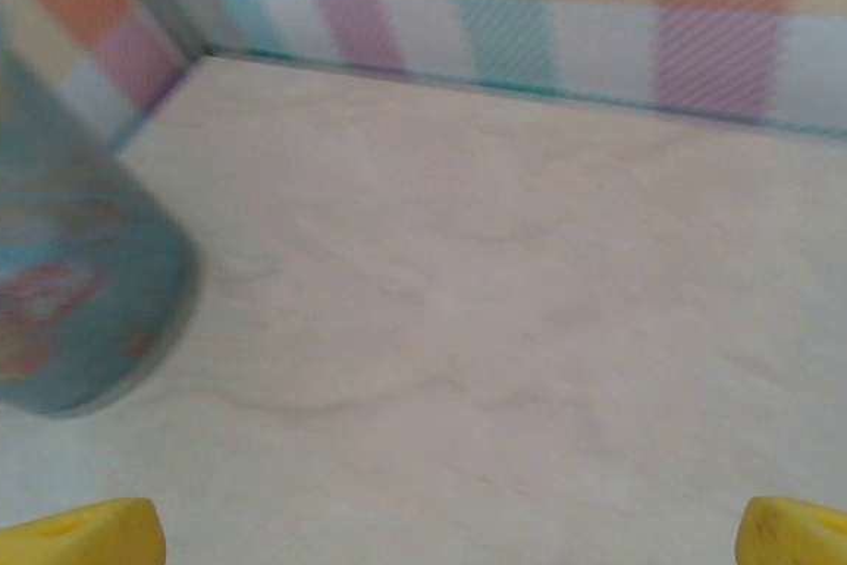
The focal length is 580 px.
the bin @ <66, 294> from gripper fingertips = 41cm
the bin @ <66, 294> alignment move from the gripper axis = left 27cm; down 9cm
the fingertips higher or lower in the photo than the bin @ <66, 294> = lower
